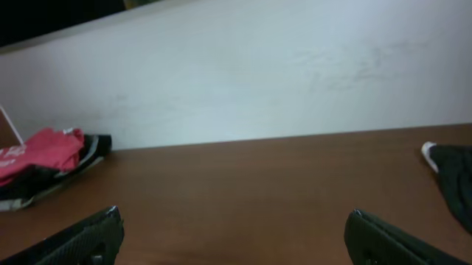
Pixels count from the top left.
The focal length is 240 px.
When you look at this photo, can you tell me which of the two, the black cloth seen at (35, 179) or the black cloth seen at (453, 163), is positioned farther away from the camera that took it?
black cloth seen at (35, 179)
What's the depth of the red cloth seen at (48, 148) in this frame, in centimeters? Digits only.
63.1
